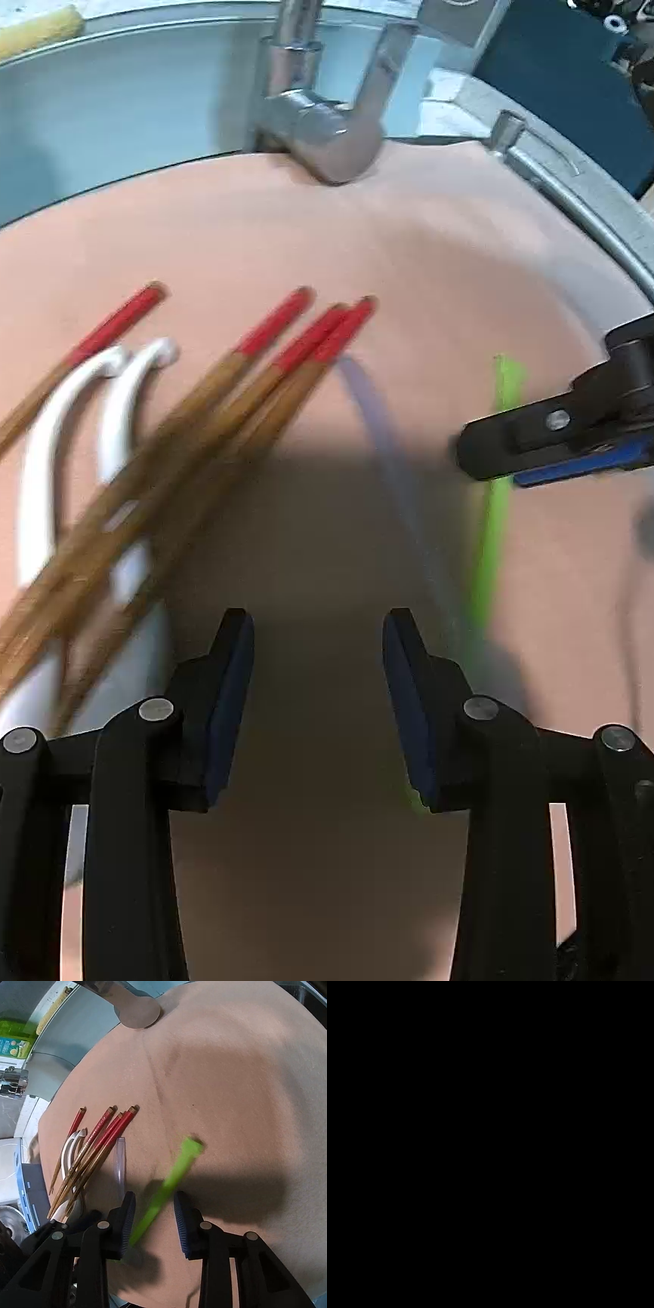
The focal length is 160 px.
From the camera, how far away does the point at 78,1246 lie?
2.17 inches

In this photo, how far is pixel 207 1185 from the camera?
108 mm

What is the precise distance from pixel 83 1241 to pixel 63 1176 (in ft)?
0.541

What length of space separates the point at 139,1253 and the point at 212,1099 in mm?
167

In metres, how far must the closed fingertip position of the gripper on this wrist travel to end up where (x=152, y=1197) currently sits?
0.005

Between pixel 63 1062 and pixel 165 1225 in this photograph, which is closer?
pixel 165 1225

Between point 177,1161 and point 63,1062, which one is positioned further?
point 63,1062

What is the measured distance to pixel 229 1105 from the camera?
0.101 metres

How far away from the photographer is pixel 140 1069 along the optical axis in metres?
0.138

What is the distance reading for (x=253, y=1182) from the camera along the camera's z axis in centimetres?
9.2

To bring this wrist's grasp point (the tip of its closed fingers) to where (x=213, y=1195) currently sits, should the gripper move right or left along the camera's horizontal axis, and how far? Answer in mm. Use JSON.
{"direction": "right", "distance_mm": 44}

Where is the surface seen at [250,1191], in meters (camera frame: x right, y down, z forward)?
(0.061, 0.032, 0.093)

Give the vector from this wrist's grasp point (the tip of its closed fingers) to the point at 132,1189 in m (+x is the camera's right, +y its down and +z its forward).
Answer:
(-0.023, -0.003, 0.015)

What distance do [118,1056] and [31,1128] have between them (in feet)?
1.672

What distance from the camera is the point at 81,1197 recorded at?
18.0 cm

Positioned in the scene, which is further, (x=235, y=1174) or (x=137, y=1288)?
(x=137, y=1288)

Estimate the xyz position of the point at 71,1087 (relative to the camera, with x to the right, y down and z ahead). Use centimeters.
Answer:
(-14.4, -9.4, 20.4)

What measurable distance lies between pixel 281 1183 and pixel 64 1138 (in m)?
0.271

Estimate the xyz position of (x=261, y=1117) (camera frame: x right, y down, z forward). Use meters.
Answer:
(0.067, -0.019, 0.090)

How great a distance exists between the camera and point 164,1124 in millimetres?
126

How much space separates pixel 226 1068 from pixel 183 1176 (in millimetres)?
90

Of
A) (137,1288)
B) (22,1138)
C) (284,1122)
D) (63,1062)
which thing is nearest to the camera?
(284,1122)

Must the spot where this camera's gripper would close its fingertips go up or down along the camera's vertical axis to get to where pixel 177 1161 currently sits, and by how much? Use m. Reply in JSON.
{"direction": "up", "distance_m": 0.033}

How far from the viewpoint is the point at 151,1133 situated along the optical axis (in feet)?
0.432

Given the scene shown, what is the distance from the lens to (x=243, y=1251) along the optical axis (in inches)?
2.33

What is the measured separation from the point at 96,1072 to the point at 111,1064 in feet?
0.090

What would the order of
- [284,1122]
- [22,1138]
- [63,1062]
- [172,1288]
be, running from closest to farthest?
[284,1122] < [172,1288] < [63,1062] < [22,1138]
